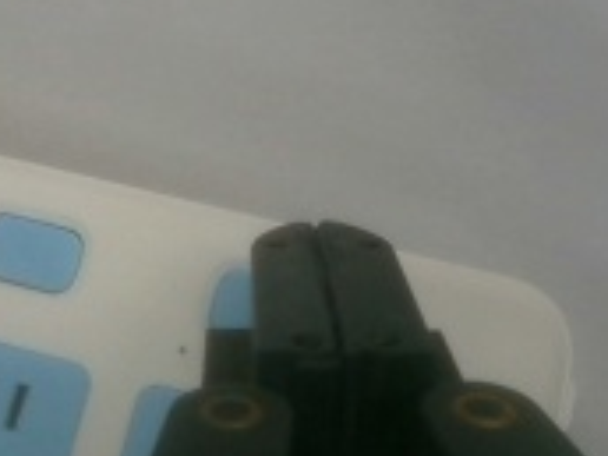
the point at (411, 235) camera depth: 16.1 centimeters.
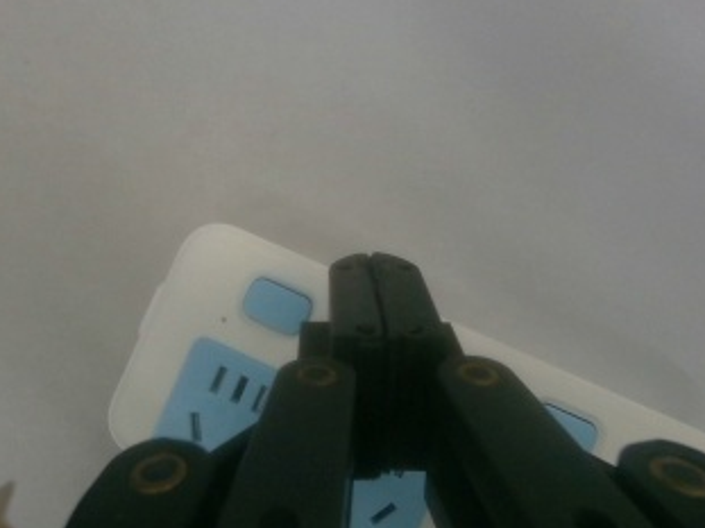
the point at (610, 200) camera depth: 16.8 centimeters.
